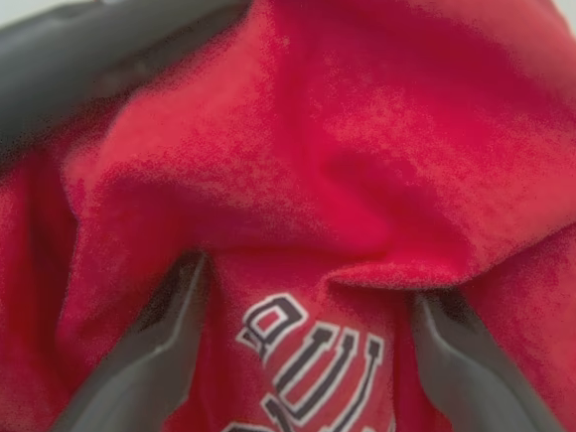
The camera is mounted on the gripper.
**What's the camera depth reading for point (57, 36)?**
95 mm

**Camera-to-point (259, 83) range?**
93 mm

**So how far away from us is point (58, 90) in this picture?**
95 mm

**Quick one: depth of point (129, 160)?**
85 mm

